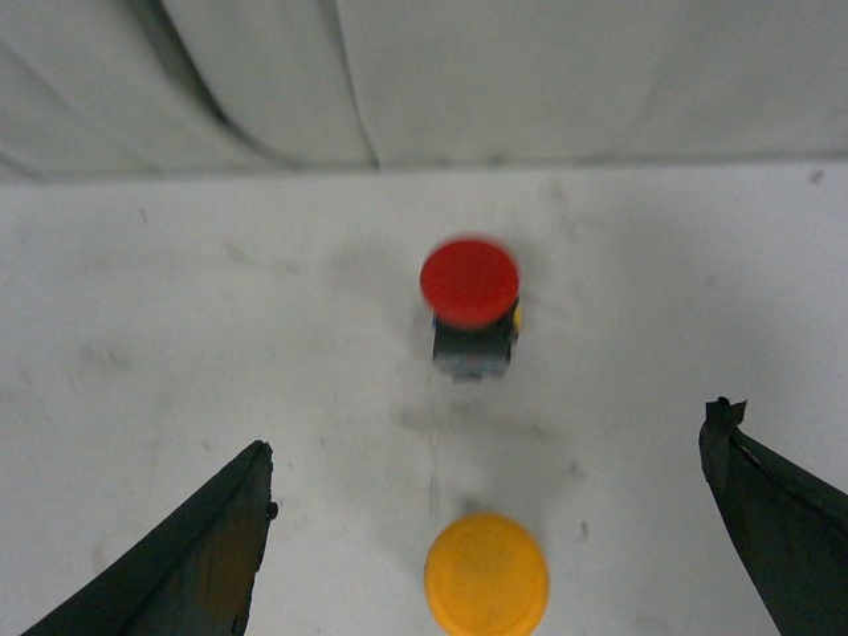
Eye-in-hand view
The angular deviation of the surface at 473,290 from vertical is 87°.
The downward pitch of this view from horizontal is 64°.
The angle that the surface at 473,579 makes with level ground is 6°.
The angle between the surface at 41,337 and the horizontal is 0°.
